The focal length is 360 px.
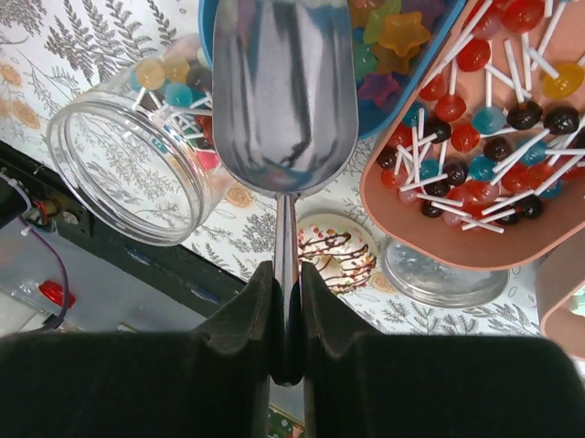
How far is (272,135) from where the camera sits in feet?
0.42

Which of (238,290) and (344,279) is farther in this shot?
(238,290)

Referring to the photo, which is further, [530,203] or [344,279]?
[344,279]

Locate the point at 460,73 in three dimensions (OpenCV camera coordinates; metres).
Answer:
(0.081, -0.072, 0.171)

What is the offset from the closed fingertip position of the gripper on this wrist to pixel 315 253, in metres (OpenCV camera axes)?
(0.018, 0.003, 0.116)

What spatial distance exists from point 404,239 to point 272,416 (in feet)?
1.84

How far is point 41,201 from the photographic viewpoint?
1.353 ft

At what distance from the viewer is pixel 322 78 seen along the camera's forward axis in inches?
4.97

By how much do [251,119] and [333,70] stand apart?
34 mm

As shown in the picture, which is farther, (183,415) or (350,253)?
(350,253)

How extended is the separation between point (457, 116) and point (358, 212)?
10.4 cm

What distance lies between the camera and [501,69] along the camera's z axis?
0.17 meters

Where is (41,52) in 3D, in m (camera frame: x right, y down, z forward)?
(-0.191, -0.130, 0.270)

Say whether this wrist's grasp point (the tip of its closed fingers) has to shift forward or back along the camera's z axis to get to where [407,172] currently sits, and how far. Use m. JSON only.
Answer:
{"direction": "forward", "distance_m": 0.064}

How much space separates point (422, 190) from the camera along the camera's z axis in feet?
0.71

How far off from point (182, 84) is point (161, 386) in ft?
0.63

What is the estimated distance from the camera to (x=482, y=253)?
209 millimetres

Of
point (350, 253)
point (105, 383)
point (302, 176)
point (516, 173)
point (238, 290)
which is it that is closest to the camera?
point (105, 383)

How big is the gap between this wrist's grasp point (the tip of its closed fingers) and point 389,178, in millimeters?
102

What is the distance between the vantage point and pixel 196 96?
194mm

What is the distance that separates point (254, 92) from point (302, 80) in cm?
1.7

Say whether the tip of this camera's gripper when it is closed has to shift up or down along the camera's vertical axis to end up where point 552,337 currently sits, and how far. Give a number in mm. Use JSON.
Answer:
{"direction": "down", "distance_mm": 52}

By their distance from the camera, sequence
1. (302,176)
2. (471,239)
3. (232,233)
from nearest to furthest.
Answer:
(302,176), (471,239), (232,233)

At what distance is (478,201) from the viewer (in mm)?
211

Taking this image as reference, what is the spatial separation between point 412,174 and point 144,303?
1.529 feet

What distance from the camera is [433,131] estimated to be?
0.612 feet

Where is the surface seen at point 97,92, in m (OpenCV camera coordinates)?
(-0.088, -0.059, 0.160)
